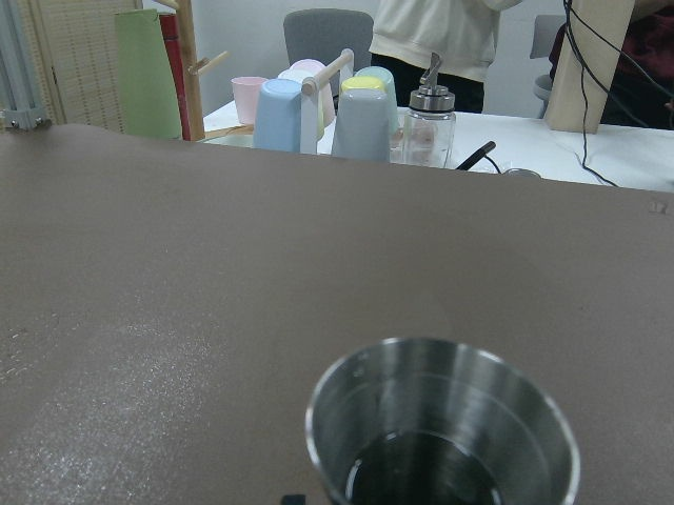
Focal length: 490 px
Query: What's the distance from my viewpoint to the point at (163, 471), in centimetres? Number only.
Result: 20.6
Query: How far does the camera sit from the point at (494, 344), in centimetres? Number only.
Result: 28.4
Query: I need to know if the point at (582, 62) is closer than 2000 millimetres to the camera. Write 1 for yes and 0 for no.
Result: 1
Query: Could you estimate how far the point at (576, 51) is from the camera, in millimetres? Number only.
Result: 963
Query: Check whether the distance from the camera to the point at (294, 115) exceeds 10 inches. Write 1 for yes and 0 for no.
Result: 1
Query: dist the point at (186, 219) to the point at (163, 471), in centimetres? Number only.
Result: 23.8
